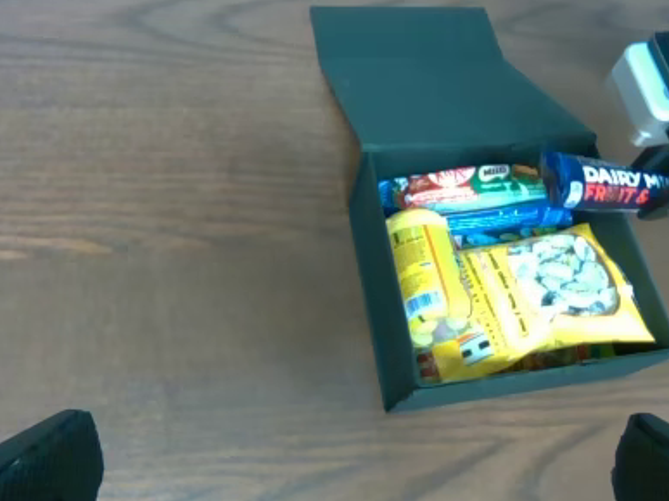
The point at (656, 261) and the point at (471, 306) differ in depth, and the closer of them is the point at (471, 306).
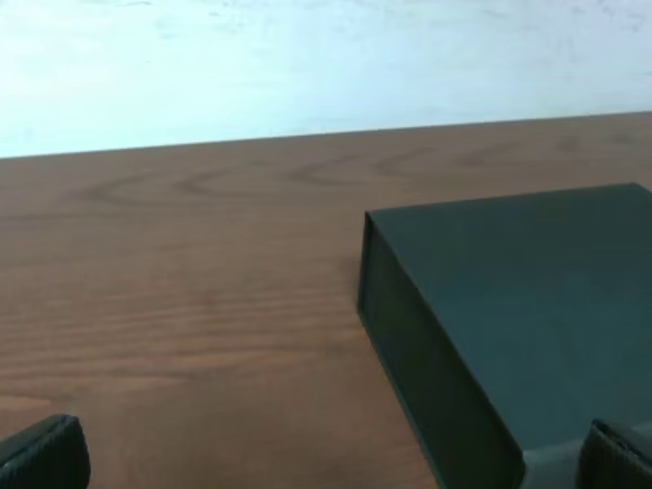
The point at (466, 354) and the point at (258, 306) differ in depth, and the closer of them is the point at (466, 354).
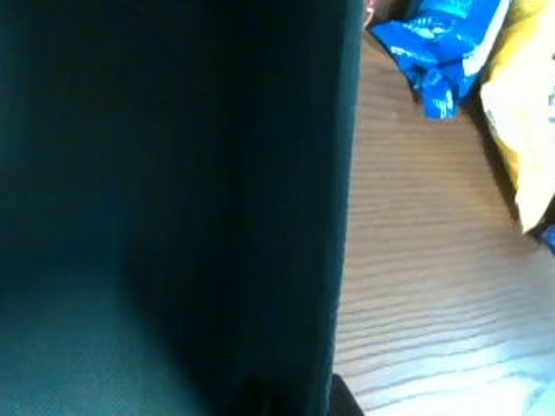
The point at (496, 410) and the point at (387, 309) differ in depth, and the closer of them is the point at (387, 309).
